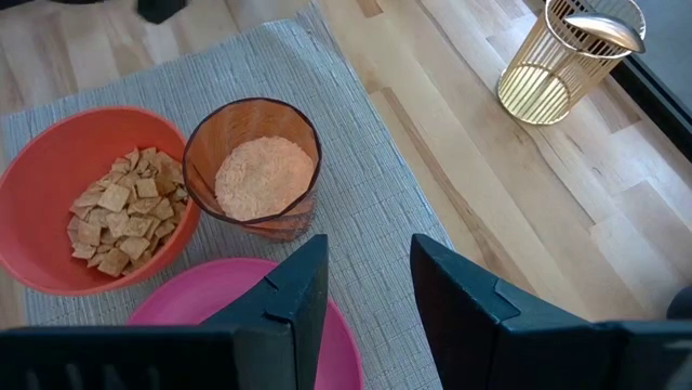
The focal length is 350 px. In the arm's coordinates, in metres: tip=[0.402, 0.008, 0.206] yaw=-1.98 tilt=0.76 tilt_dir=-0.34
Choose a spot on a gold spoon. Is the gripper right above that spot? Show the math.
Gold spoon: pixel (602, 31)
Spot straight below the gripper: (370, 314)
Offset right in the picture ≈ 0.143 m
Offset up in the picture ≈ 0.150 m
Picture right, in the arm's axes = (cos(yaw), sin(yaw)) = (cos(-1.98), sin(-1.98)) = (-0.398, -0.917)
Picture up, in the arm's axes = (-sin(yaw), cos(yaw)) = (0.917, -0.398)
Move = offset right × picture right + offset up × picture up = 0.143 × (-0.398, -0.917) + 0.150 × (0.917, -0.398) = (0.081, -0.191) m
Goal = tip + move = (0.402, 0.008) + (0.081, -0.191) = (0.483, -0.183) m
Distance to move = √(0.081² + (-0.191)²) = 0.207 m
Lined up (within 0.02 m)? 0.207 ≥ 0.02, so no
